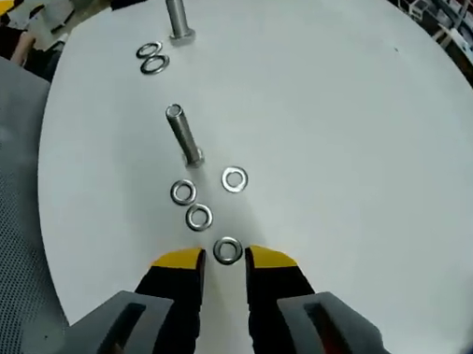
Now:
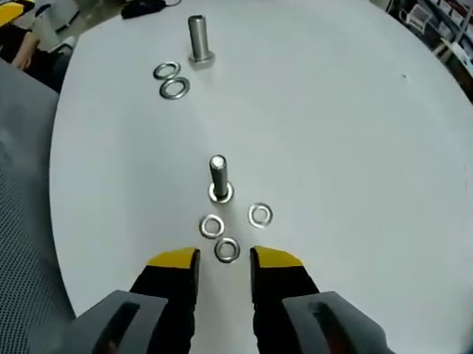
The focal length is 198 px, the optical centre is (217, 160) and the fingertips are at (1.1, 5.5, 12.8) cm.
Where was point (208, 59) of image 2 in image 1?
[188, 35]
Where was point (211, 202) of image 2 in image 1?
[185, 169]
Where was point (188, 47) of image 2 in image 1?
[168, 26]
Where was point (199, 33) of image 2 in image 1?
[177, 10]
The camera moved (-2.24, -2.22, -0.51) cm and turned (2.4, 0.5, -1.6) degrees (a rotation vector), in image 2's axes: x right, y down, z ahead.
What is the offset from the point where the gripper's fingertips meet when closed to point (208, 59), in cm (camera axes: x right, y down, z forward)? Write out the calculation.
Match in image 1: (188, 35)
Lens distortion: too large to triangulate
Depth ≈ 21.9 cm
Right of the camera ≈ -1.1 cm
Down from the camera ≈ -12.3 cm
Offset = (right, down, depth) - fingertips = (-1.1, -12.3, 21.9) - (1.1, 5.5, 12.8) = (-2.2, -17.8, 9.1) cm
If I closed now, would that point be between the fingertips? no
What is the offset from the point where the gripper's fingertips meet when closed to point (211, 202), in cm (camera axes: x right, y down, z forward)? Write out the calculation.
Match in image 1: (185, 169)
Lens distortion: small
With the camera's turn undone = (185, 169) rotated by (-2.4, -0.5, 1.6) degrees = (183, 176)
Disparity in x = 183 - 211 = -28 px
Pixels from centre = 183 - 217 = -34 px
Depth = (focal length * move right - pixels from centre * move ahead) / disparity = (198 * (-2.24) - (-34) * (-0.51)) / (-28) = (-443.52 - 17.34) / (-28) = -460.86 / (-28) = 16.5 cm
Right of the camera = (x - centre x) * depth / focal length = (211 - 217) * 16.5 / 198 = -0.5 cm
Down from the camera = (y - centre y) * depth / focal length = (202 - 160) * 16.5 / 198 = 3.5 cm
Offset = (right, down, depth) - fingertips = (-0.5, 3.5, 16.5) - (1.1, 5.5, 12.8) = (-1.6, -2.0, 3.7) cm
If I closed now, would that point be between the fingertips? no
